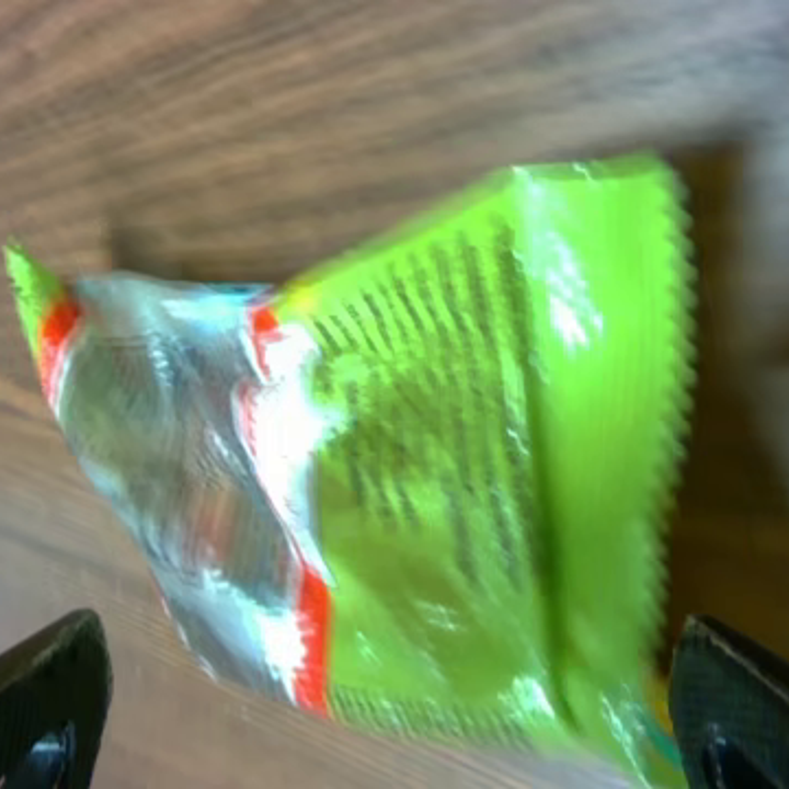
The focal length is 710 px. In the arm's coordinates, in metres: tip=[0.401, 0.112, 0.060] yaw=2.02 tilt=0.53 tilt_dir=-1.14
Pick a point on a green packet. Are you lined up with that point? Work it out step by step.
Green packet: pixel (375, 439)
Spot straight below the gripper: (473, 543)
Offset right in the picture ≈ -0.019 m
Offset up in the picture ≈ 0.013 m
Picture right, in the arm's axes = (cos(yaw), sin(yaw)) = (cos(2.02), sin(2.02)) = (-0.434, 0.901)
Picture up, in the arm's axes = (-sin(yaw), cos(yaw)) = (-0.901, -0.434)
Move = offset right × picture right + offset up × picture up = -0.019 × (-0.434, 0.901) + 0.013 × (-0.901, -0.434) = (-0.003, -0.023) m
Goal = tip + move = (0.401, 0.112) + (-0.003, -0.023) = (0.398, 0.089) m
Length of the move = √((-0.003)² + (-0.023)²) = 0.023 m
Lined up (within 0.02 m)? 0.023 ≥ 0.02, so no
